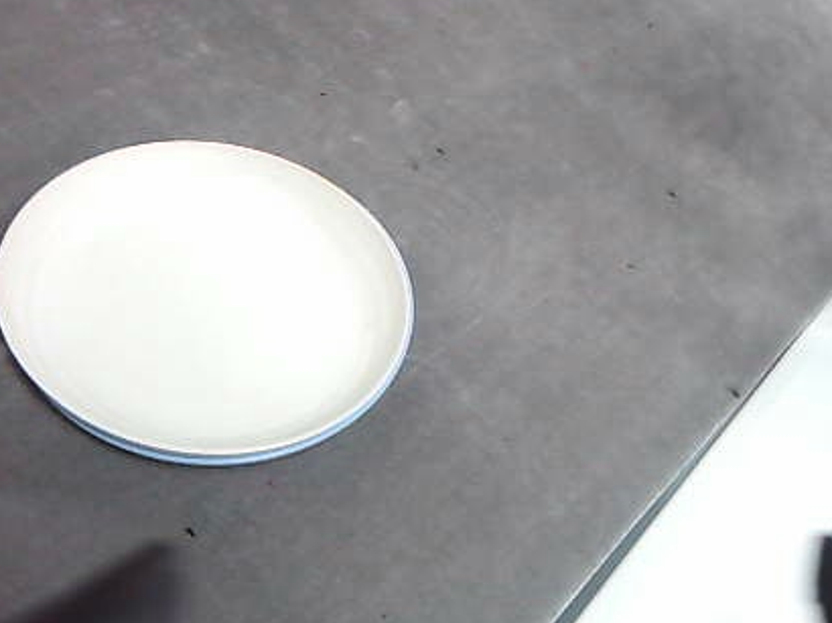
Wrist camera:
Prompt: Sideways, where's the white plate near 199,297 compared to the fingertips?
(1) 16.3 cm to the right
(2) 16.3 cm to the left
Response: 2

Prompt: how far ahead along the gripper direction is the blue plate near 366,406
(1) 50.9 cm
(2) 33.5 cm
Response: 2

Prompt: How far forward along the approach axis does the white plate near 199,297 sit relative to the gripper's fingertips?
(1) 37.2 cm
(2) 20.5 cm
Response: 1

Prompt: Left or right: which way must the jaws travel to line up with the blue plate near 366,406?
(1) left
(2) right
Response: 1

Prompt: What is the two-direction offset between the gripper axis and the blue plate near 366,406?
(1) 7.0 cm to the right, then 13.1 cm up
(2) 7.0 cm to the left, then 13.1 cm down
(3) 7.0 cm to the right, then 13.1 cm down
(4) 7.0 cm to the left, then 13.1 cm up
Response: 2

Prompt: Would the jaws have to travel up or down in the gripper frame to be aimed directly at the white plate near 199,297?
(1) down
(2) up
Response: 1

